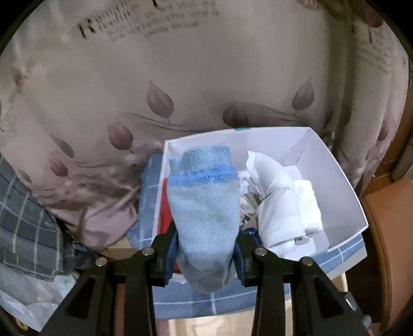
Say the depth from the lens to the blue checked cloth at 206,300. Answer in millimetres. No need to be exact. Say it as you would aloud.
one hundred ninety-four millimetres
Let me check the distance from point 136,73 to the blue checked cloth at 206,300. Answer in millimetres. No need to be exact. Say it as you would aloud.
three hundred ninety-three millimetres
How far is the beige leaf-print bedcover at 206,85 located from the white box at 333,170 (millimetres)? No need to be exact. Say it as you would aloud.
two hundred seventy-one millimetres
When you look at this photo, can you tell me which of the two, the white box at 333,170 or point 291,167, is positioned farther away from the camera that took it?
point 291,167
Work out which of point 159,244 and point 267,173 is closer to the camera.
point 159,244
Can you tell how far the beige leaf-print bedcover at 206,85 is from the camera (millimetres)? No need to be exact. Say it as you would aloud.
two hundred forty-seven millimetres
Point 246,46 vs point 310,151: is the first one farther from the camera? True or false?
false
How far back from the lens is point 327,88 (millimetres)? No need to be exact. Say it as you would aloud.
two hundred nineteen millimetres
